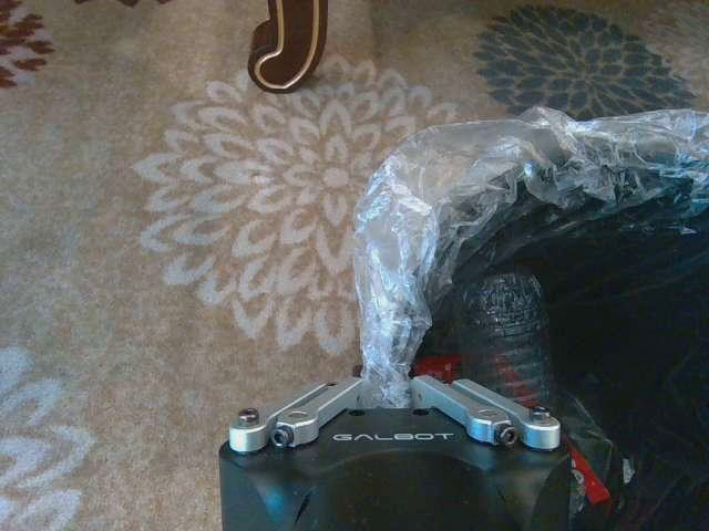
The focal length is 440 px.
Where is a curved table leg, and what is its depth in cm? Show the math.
Location: (289, 41)
Edges: (252, 38), (321, 49)
Apparent size = √((321 − 252)² + (49 − 38)²) = 70 px
Actual size ≈ 9.2 cm
Distance = focal length × actual size ÷ apparent size = 440 × 9.2 ÷ 70 = 57.8 cm
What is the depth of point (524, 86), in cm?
68.0
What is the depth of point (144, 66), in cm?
57.8
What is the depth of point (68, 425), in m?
0.376
